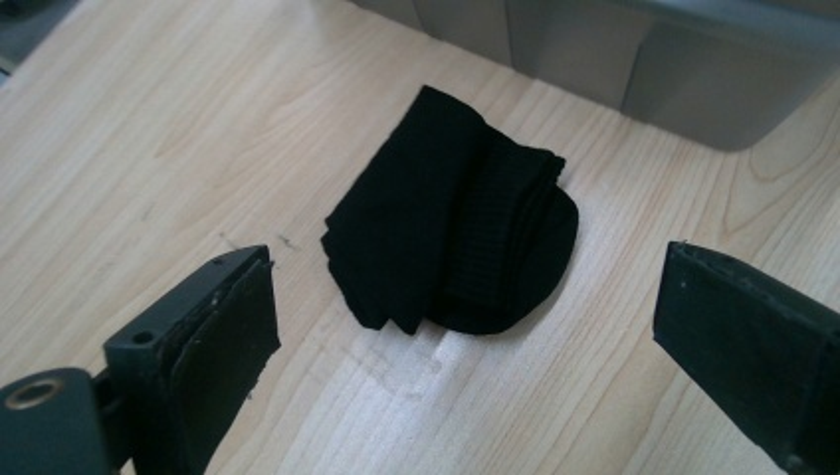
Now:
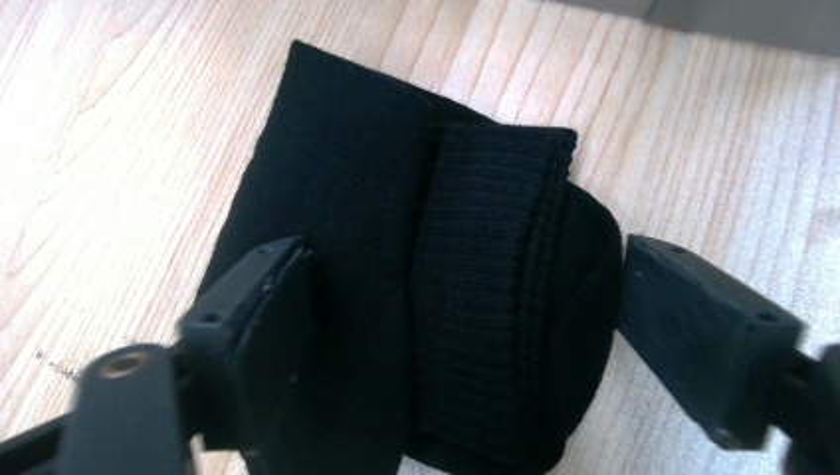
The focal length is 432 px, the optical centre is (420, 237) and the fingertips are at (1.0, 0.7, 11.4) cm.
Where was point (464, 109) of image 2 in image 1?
[509, 139]
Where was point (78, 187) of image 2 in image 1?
[269, 144]
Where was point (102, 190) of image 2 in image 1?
[283, 149]
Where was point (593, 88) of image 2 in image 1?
[585, 143]
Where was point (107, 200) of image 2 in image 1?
[285, 155]
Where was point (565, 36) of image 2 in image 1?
[575, 113]
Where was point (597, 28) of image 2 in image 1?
[594, 112]
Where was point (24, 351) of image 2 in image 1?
[213, 231]
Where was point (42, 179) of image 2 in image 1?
[248, 136]
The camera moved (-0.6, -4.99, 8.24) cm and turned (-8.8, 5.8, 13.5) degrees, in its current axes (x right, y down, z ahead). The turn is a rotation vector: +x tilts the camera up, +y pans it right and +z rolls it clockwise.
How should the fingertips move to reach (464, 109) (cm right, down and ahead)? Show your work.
Match in image 1: (509, 139)
Lens distortion: small
Without the rotation = (509, 139) rotated by (8.8, -5.8, -13.5) degrees = (434, 55)
Shift in y = 55 - 109 = -54 px
Pixels from centre = 55 - 237 = -182 px
Depth = (focal length * move down - pixels from centre * move ahead) / shift = (432 * (-4.99) - (-182) * 8.24) / (-54) = (-2155.68 - (-1499.68)) / (-54) = -656 / (-54) = 12.1 cm
Right of the camera = (x - centre x) * depth / focal length = (464 - 420) * 12.1 / 432 = 1.2 cm
Down from the camera = (y - centre y) * depth / focal length = (109 - 237) * 12.1 / 432 = -3.6 cm
From the fingertips = (right, down, depth) - fingertips = (1.2, -3.6, 12.1) - (1.0, 0.7, 11.4) = (0.2, -4.3, 0.7) cm
Between the fingers? no
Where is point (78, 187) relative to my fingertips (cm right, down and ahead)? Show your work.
Match in image 1: (269, 144)
Lens distortion: small
Without the rotation = (269, 144) rotated by (8.8, -5.8, -13.5) degrees = (183, 114)
Shift in x = 183 - 78 = 105 px
Pixels from centre = 183 - 420 = -237 px
Depth = (focal length * move right - pixels from centre * move ahead) / shift = (432 * (-0.6) - (-237) * 8.24) / 105 = (-259.2 - (-1952.88)) / 105 = 1693.68 / 105 = 16.1 cm
Right of the camera ≈ -12.9 cm
Down from the camera ≈ -1.9 cm
From the fingertips = (right, down, depth) - fingertips = (-12.9, -1.9, 16.1) - (1.0, 0.7, 11.4) = (-13.9, -2.6, 4.7) cm
Between the fingers? no
